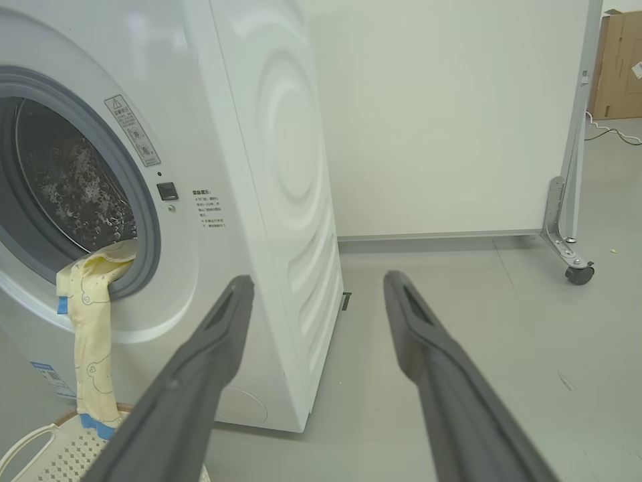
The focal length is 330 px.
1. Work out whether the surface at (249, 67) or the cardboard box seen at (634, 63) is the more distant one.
the cardboard box seen at (634, 63)
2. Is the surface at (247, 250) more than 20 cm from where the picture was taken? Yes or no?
yes
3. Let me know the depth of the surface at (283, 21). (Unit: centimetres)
48.4 cm
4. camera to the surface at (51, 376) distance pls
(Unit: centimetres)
67.5 cm
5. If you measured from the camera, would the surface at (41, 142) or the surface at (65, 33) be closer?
the surface at (65, 33)
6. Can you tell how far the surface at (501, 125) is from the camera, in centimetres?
89.1 cm
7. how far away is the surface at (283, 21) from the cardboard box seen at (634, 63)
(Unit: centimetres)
232.9 cm
